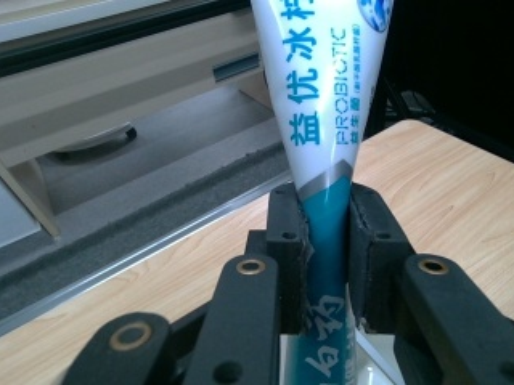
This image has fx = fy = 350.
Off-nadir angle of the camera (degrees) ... 50
